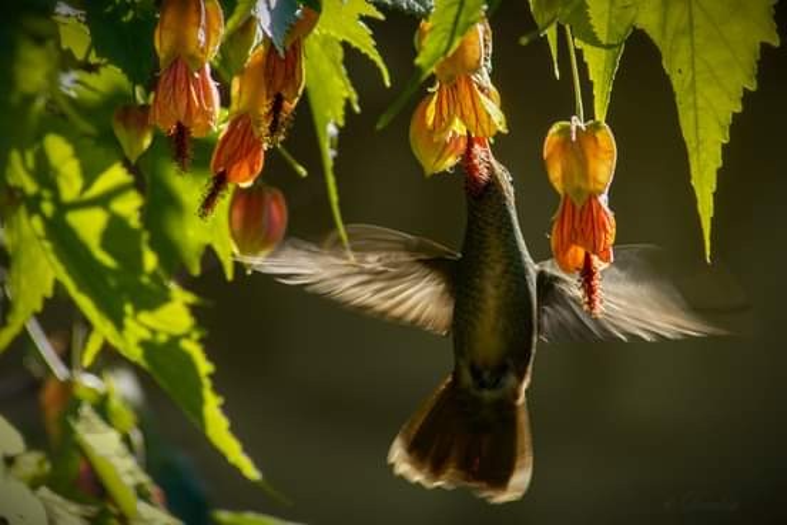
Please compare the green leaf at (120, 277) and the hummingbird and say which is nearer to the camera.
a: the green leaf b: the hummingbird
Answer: a
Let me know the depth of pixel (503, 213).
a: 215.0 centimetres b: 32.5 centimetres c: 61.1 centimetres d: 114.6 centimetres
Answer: c
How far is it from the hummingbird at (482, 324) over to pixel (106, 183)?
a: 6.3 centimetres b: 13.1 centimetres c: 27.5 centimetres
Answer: b
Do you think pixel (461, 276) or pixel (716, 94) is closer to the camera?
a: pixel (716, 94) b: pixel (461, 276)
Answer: a
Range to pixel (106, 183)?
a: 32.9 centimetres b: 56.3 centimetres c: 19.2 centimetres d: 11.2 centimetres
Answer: b
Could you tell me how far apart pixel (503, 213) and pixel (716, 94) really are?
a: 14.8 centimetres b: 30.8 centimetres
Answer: a
